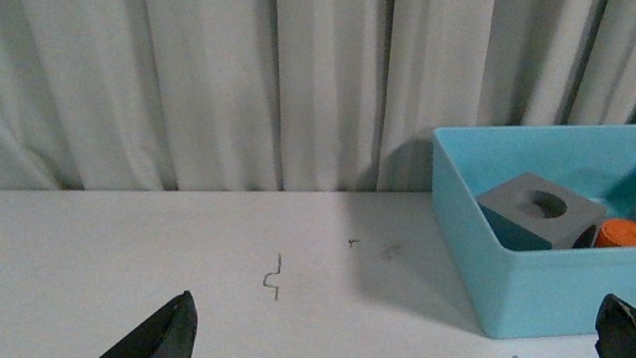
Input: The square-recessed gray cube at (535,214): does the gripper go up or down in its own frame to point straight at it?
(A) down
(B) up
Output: (A) down
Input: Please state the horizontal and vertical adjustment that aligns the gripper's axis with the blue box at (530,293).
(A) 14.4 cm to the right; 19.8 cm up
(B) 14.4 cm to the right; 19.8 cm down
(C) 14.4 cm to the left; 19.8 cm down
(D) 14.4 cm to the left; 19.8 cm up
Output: (B) 14.4 cm to the right; 19.8 cm down
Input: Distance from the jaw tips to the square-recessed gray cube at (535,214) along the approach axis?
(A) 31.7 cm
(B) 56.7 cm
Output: (A) 31.7 cm
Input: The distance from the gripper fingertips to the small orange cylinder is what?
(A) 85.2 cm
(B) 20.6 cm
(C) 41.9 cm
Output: (C) 41.9 cm
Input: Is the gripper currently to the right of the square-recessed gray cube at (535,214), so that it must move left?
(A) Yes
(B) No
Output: (B) No
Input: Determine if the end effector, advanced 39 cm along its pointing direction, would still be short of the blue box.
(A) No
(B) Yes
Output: (A) No
